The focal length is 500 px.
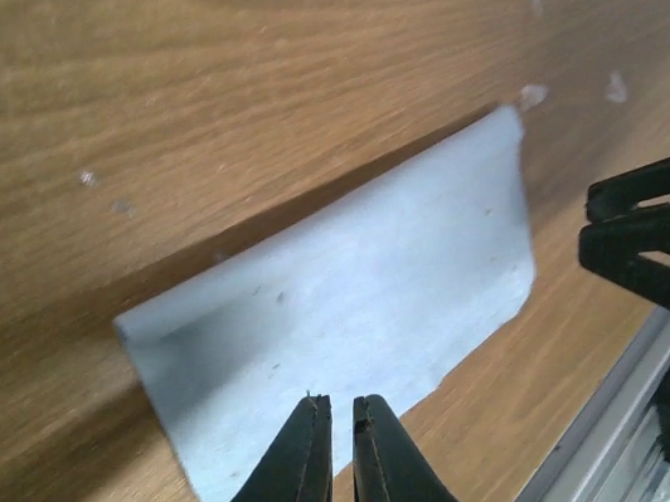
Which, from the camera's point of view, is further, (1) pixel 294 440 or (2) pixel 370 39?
(2) pixel 370 39

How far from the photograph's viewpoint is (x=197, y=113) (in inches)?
4.08

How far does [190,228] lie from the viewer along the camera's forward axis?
0.105m

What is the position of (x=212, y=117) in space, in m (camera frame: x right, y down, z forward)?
(-0.026, -0.029, 0.106)

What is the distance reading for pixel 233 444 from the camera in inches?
4.52

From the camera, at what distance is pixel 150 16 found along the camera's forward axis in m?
0.096

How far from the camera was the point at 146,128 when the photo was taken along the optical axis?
0.098 metres

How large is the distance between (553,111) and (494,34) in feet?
0.143

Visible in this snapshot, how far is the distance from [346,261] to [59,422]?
0.073 meters

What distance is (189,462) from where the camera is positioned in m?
0.109

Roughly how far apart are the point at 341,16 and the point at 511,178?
84mm

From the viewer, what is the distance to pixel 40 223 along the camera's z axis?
0.088 metres

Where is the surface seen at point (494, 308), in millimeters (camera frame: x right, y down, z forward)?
(56, 20, 172)

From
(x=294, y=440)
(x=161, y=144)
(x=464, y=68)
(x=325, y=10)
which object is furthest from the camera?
(x=464, y=68)

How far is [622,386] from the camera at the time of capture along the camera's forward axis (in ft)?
0.862

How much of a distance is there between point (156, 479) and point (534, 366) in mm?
146

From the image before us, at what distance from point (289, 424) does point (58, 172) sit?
6.1cm

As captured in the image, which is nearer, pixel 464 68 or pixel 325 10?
pixel 325 10

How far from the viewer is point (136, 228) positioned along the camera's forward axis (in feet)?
0.322

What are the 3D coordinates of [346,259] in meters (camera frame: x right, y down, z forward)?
(0.003, 0.002, 0.131)

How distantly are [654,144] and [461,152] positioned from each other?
152mm

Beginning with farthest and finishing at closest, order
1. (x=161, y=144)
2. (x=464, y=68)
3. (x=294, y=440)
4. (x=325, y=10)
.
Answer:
(x=464, y=68) → (x=325, y=10) → (x=161, y=144) → (x=294, y=440)

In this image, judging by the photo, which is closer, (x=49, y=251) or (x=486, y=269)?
(x=49, y=251)
